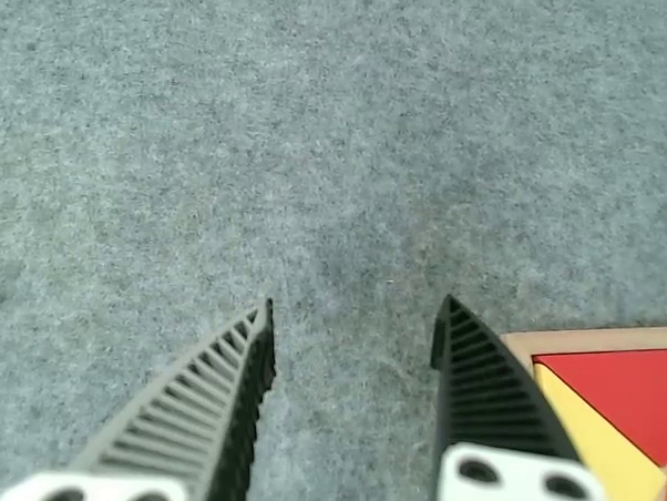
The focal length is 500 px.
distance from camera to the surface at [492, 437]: 8.5 cm
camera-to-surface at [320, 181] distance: 19.8 cm
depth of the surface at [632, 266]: 20.9 cm
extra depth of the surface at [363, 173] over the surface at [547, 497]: 12.8 cm
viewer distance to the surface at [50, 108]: 18.8 cm
